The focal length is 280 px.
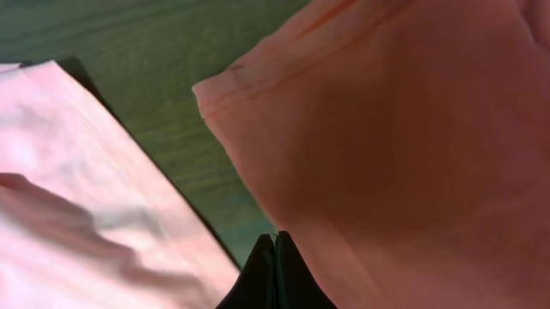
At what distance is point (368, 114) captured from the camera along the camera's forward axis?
0.477 ft

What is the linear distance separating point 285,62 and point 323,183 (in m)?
0.07

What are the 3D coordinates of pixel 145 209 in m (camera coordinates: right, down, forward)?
(-0.074, 0.033, 0.162)

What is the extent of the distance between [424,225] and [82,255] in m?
0.19

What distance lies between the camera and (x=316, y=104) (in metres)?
0.15

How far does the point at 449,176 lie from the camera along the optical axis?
0.14m

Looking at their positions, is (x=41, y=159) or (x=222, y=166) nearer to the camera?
(x=222, y=166)

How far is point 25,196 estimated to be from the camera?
0.18 metres

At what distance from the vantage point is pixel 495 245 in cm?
12.8

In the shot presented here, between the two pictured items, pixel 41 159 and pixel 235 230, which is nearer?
pixel 235 230

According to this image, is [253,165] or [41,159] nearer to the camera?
[253,165]

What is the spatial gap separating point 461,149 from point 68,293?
0.23 meters

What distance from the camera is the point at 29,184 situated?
7.07 inches

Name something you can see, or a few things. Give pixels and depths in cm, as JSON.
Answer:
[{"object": "pink shirt", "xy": [77, 172], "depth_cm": 17.4}]

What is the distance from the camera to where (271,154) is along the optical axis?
153 mm

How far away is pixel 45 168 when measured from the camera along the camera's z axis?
178 millimetres

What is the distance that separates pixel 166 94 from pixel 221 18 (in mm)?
57

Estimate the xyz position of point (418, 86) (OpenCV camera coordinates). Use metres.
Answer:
(0.075, -0.034, 0.142)
